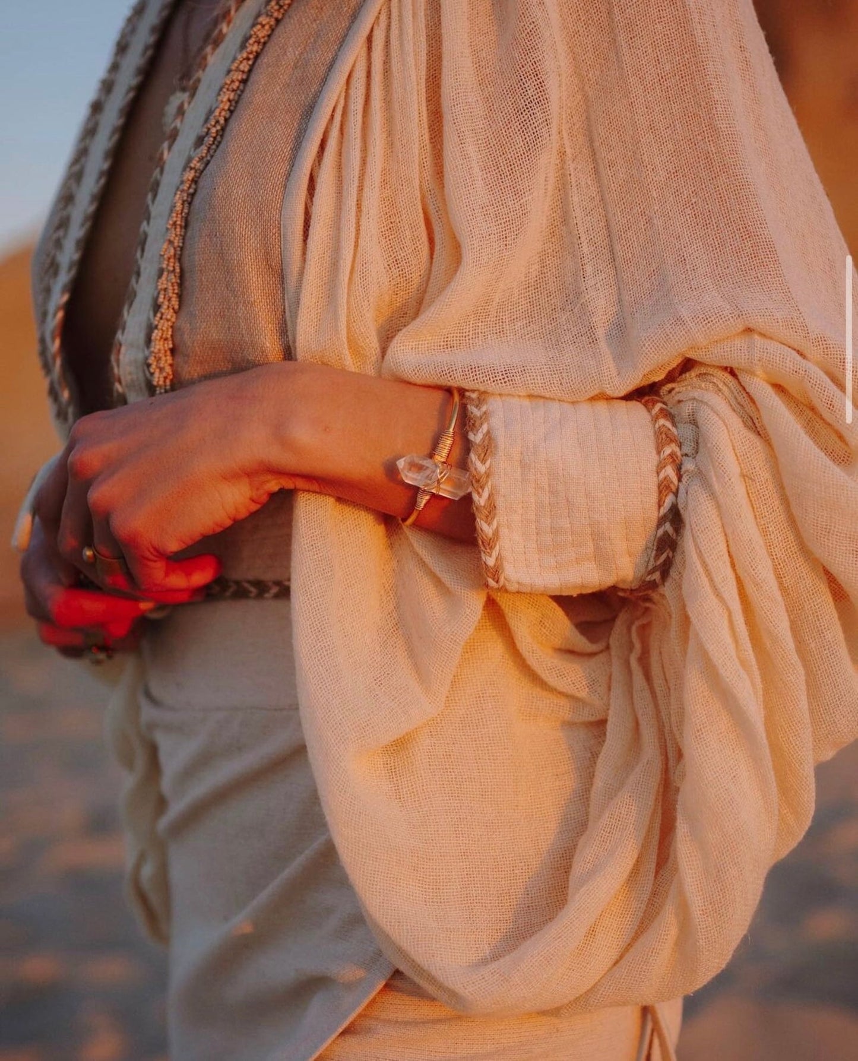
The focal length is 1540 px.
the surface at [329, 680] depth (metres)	0.613
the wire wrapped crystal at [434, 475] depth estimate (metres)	0.611
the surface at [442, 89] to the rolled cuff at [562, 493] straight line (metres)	0.180
